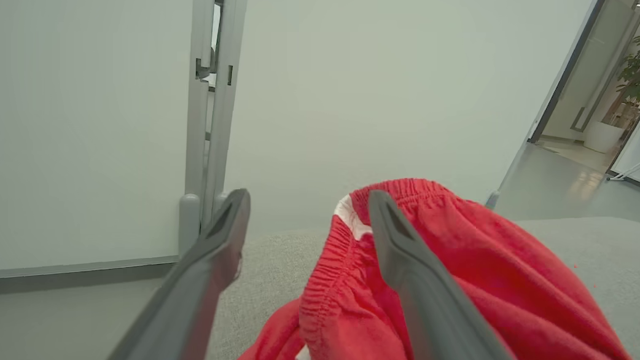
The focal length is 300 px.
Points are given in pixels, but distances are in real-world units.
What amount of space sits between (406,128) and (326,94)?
0.25 metres

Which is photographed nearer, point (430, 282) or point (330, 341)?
point (430, 282)

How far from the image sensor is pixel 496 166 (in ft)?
3.31

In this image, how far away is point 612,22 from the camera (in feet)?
10.37

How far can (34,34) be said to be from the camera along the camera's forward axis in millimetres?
383

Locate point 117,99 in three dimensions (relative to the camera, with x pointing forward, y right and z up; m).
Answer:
(0.468, -0.335, 0.133)

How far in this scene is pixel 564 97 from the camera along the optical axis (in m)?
3.42

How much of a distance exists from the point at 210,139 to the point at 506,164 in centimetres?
92.6

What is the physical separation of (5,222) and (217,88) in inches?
17.23

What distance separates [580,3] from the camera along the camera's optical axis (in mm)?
829

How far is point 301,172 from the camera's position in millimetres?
693

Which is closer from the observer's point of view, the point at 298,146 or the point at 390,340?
the point at 390,340

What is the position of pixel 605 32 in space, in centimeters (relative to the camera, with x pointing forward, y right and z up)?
(318.9, 299.5, 155.1)

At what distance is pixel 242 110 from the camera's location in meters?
0.57

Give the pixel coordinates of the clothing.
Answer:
(522, 301)

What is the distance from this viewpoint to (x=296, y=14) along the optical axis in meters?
0.53

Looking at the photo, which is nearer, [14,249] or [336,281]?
[336,281]

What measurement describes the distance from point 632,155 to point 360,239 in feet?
12.14
